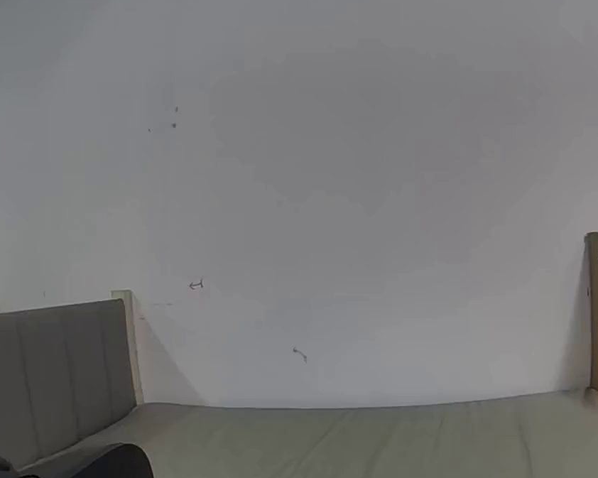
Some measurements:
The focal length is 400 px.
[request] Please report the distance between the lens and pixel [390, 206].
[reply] 118.7 cm.
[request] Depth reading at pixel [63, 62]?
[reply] 153.5 cm.
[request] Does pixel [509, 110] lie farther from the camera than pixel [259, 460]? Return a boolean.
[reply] True
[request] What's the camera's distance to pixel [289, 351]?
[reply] 122.4 cm.
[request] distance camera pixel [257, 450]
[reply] 87.9 cm.
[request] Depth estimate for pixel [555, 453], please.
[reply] 63.6 cm.
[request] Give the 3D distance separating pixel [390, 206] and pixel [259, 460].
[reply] 79.3 cm.
